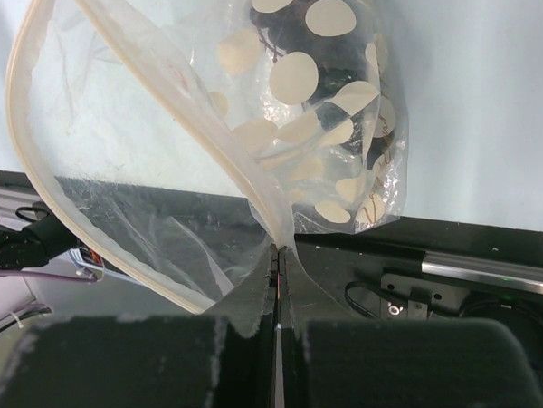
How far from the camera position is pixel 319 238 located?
14.26 inches

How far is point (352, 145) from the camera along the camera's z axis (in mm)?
160

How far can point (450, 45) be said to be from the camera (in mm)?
240

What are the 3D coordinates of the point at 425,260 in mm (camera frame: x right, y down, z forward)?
(136, 49, 308)

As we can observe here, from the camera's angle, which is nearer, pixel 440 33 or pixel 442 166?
pixel 440 33

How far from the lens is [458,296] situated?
29.5 cm

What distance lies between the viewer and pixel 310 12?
145mm

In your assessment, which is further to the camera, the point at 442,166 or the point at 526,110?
the point at 442,166

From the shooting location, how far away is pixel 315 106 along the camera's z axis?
0.499ft

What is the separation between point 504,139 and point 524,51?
57 mm

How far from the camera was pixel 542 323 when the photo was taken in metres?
0.261

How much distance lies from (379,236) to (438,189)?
7.2cm

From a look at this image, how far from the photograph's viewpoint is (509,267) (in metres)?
0.279

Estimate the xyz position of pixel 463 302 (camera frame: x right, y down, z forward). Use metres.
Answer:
(0.161, 0.082, 0.290)

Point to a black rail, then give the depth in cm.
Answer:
[459, 263], 29.6 cm

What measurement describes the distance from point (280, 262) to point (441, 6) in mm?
219

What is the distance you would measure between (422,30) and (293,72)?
15.1cm

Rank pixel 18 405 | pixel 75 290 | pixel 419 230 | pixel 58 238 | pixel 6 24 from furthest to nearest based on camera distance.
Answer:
pixel 75 290 → pixel 58 238 → pixel 6 24 → pixel 419 230 → pixel 18 405
